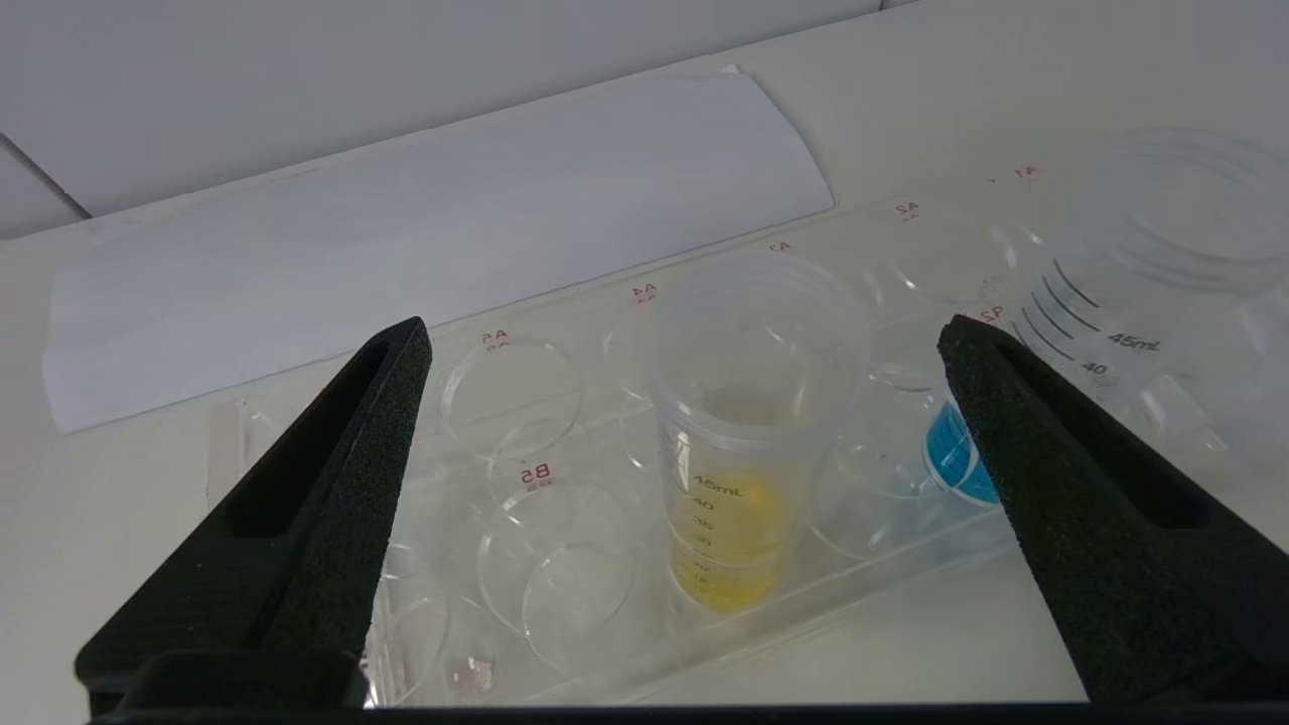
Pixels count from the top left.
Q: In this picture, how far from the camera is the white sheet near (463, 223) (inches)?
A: Roughly 10.5 inches
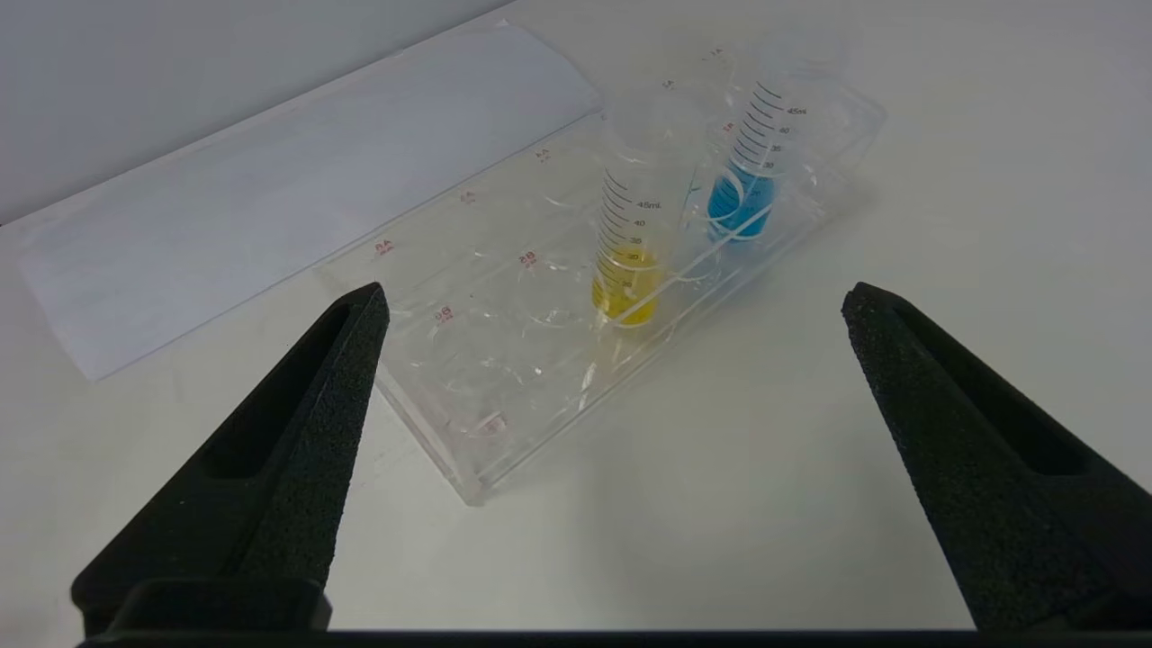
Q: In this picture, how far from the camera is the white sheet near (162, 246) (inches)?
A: Roughly 11.2 inches
